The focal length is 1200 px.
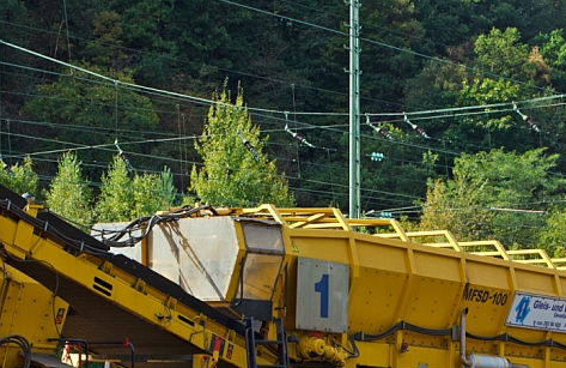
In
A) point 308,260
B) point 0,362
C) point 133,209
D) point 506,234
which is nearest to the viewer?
point 0,362

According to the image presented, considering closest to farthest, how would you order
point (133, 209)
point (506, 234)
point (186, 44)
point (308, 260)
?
point (308, 260) < point (133, 209) < point (506, 234) < point (186, 44)

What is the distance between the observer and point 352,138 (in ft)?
94.4

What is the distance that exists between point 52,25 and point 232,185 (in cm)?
3173

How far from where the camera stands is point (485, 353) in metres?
19.7

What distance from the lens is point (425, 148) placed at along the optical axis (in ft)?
249

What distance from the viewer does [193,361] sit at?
15.8m

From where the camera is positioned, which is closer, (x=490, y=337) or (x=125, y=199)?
(x=490, y=337)

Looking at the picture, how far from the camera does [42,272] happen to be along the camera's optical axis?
14.5 meters

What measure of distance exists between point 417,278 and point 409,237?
2.61m

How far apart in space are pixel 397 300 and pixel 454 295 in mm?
1212

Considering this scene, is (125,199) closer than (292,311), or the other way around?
(292,311)

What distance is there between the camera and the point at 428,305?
1845 centimetres

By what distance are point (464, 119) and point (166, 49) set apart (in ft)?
65.8

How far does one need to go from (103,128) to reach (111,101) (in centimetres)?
218

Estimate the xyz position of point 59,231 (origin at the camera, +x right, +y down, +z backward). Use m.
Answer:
(-2.69, 0.58, -14.64)

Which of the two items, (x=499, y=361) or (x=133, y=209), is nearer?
(x=499, y=361)

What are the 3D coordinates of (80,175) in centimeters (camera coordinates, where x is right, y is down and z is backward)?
(-959, -38, -5775)

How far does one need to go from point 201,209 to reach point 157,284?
1.52m

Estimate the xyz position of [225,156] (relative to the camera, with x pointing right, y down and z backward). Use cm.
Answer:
(-237, -114, -5002)

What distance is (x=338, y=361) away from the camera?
17112mm

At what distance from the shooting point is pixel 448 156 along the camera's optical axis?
77.9m

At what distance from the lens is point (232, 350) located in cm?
1604
